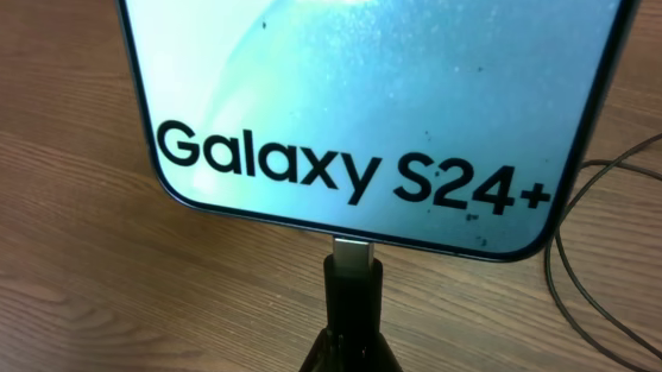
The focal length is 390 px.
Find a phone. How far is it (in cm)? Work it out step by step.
Position in the image: (365, 92)
Opposite edges: (145, 128), (592, 128)
Apparent size = 592 - 145 = 447 px
Actual size ~ 7.4 cm
Distance from the camera = focal length * actual size / apparent size = 390 * 7.4 / 447 = 6.5 cm
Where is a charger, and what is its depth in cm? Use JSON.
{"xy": [351, 282], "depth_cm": 8.7}
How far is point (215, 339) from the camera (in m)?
0.410
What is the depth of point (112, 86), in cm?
51.5
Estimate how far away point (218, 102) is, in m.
0.065
